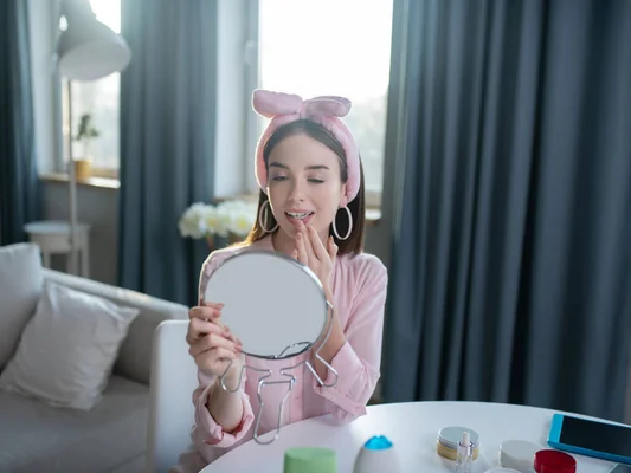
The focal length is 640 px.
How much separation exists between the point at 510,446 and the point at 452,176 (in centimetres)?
131

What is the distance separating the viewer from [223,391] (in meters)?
1.00

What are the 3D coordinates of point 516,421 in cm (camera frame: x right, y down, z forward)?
(37, 34, 119)

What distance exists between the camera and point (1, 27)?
12.8ft

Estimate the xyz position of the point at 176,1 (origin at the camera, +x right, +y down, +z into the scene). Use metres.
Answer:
(-0.65, -1.10, 2.95)

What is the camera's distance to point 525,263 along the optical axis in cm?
218

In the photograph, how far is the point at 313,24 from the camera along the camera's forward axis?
2.94 metres

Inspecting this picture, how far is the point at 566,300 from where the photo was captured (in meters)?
2.09

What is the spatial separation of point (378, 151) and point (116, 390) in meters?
1.52

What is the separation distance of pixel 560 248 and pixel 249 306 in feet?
4.86

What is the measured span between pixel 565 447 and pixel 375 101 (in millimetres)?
1988

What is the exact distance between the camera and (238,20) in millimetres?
3115

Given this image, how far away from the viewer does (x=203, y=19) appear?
9.49 ft

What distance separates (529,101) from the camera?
2.04m

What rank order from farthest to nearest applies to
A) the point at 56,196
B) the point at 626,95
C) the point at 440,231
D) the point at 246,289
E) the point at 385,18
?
the point at 56,196 → the point at 385,18 → the point at 440,231 → the point at 626,95 → the point at 246,289

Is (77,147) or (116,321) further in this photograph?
(77,147)

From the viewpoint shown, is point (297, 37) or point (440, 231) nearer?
point (440, 231)

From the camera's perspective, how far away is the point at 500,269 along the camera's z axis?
7.11ft

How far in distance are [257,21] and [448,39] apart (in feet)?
4.14

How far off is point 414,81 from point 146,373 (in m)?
1.35

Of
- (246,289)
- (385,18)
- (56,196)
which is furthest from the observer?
(56,196)

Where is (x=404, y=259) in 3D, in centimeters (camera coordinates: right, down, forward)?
(33, 9, 236)

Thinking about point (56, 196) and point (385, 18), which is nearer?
point (385, 18)
